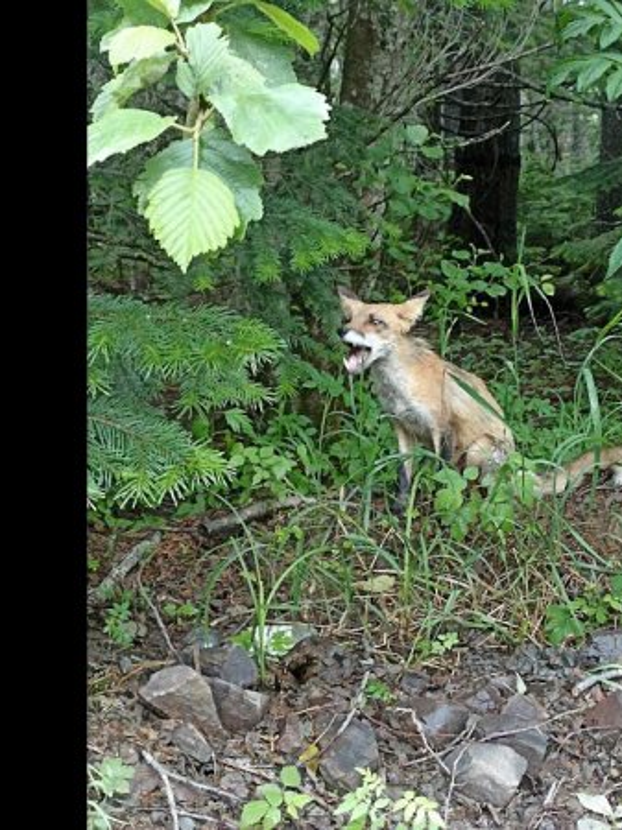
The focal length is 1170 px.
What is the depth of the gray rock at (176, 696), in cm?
231.4
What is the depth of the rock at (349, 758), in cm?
223.0
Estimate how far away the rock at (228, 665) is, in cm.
247.5
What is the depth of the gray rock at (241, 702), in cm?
233.4
